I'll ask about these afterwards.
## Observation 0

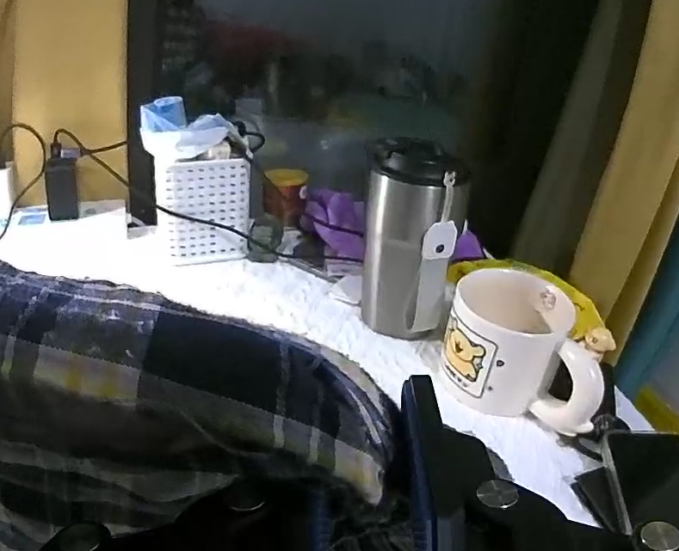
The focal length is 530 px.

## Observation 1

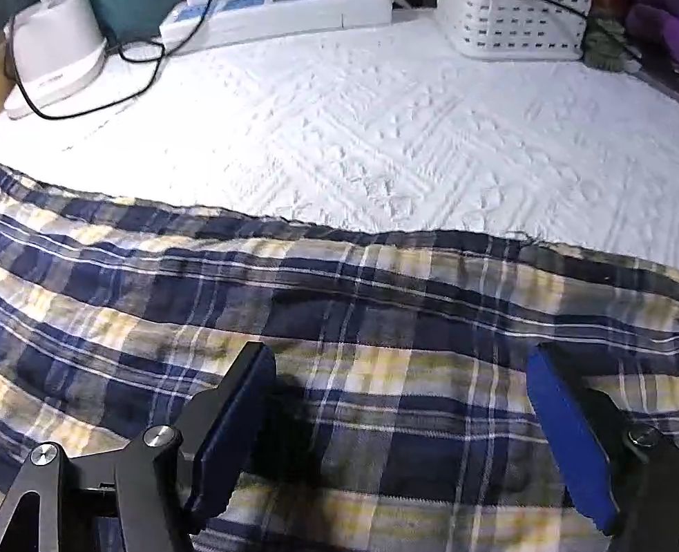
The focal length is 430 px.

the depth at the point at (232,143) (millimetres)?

216 mm

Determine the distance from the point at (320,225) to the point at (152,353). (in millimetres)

79 mm

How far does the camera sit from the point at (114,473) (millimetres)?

70 mm

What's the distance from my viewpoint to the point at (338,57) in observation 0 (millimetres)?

629 mm

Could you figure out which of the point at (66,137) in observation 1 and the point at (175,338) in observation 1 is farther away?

The point at (66,137) in observation 1

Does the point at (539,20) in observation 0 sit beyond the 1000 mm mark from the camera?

No

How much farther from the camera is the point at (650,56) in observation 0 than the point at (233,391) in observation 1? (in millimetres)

452 mm

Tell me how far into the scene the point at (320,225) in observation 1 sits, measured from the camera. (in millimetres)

166 mm

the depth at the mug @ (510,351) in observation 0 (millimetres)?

370 mm

